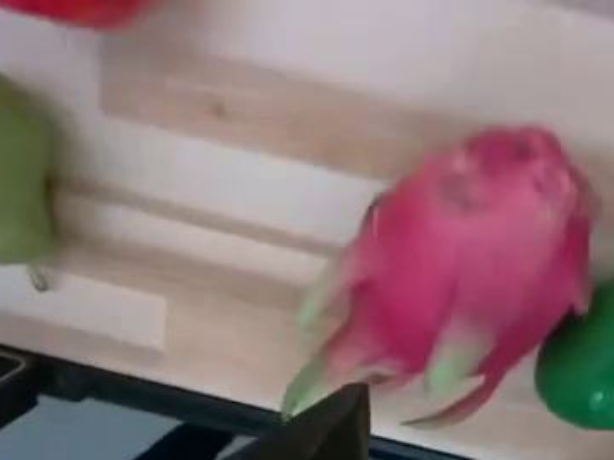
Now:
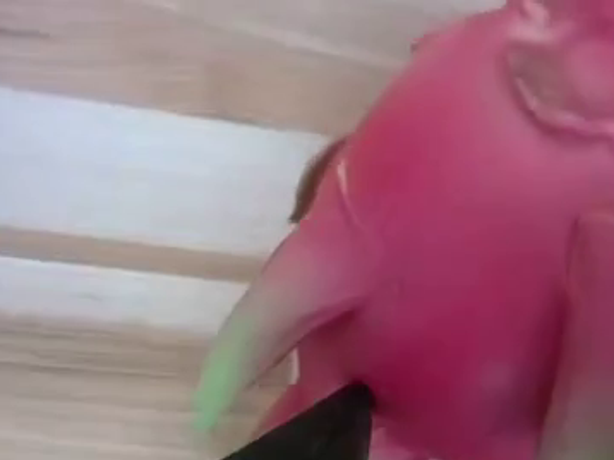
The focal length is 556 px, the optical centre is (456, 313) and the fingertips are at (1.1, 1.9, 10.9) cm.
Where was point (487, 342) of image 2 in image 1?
[425, 301]
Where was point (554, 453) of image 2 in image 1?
[439, 347]
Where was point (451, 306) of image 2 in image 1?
[410, 288]
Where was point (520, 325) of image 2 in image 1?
[438, 301]
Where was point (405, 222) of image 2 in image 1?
[393, 248]
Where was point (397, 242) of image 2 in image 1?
[392, 252]
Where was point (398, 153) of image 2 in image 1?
[397, 213]
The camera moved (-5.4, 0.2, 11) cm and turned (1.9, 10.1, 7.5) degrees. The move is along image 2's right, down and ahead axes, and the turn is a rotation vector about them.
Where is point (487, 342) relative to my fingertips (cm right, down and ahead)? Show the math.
Same point in image 1: (425, 301)
Lens distortion: small
Corrected for the turn = (425, 301) rotated by (-1.9, -10.1, -7.5) degrees = (325, 330)
Parallax in x = 325 − 487 = -162 px
Pixels from centre = 325 − 456 = -131 px
Depth = (focal length × move right − pixels from centre × move ahead) ÷ parallax = (556 × (-5.4) − (-131) × 11) ÷ (-162) = (-3002.4 − (-1441)) ÷ (-162) = -1561.4 ÷ (-162) = 9.6 cm
Right of the camera = (x − centre x) × depth ÷ focal length = (487 − 456) × 9.6 ÷ 556 = 0.5 cm
Down from the camera = (y − centre y) × depth ÷ focal length = (342 − 313) × 9.6 ÷ 556 = 0.5 cm
Offset = (right, down, depth) − fingertips = (0.5, 0.5, 9.6) − (1.1, 1.9, 10.9) = (-0.6, -1.4, -1.3) cm
Would closing now pinch that exact spot? maybe
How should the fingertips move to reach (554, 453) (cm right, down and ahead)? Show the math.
Same point in image 1: (439, 347)
Lens distortion: small
Corrected for the turn = (439, 347) rotated by (-1.9, -10.1, -7.5) degrees = (345, 375)
Parallax in x = 345 − 554 = -209 px
Pixels from centre = 345 − 456 = -111 px
Depth = (focal length × move right − pixels from centre × move ahead) ÷ parallax = (556 × (-5.4) − (-111) × 11) ÷ (-209) = (-3002.4 − (-1221)) ÷ (-209) = -1781.4 ÷ (-209) = 8.5 cm
Right of the camera = (x − centre x) × depth ÷ focal length = (554 − 456) × 8.5 ÷ 556 = 1.5 cm
Down from the camera = (y − centre y) × depth ÷ focal length = (453 − 313) × 8.5 ÷ 556 = 2.1 cm
Offset = (right, down, depth) − fingertips = (1.5, 2.1, 8.5) − (1.1, 1.9, 10.9) = (0.4, 0.2, -2.4) cm
Would closing now pinch that exact spot? yes
